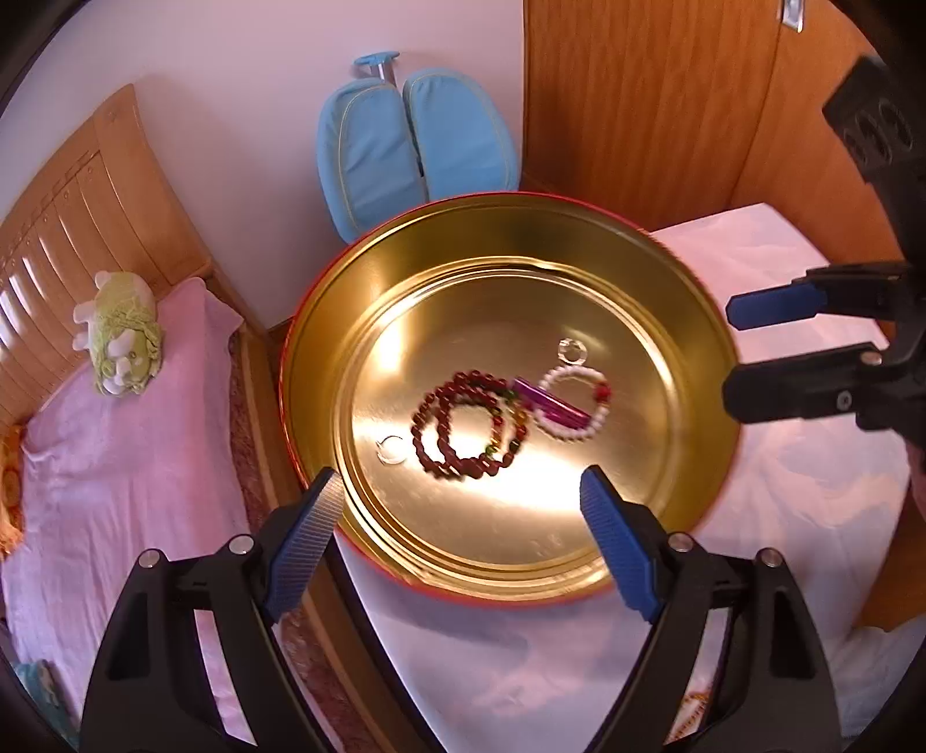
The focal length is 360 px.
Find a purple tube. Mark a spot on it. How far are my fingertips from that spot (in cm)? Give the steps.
Where the fingertips would meet: pixel (459, 472), depth ≈ 13.1 cm
Purple tube: pixel (554, 409), depth ≈ 23.2 cm
Forward = object depth - fingertip depth = 23.2 - 13.1 = 10.1 cm
Right of the fingertips ≈ 6.4 cm
Down from the fingertips ≈ -1.5 cm
Distance = √(forward² + right² + down²) = √(10.1² + 6.4² + (-1.5)²) = 12.1 cm
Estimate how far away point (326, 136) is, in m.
0.529
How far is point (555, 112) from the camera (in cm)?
81.8
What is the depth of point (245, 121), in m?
0.590
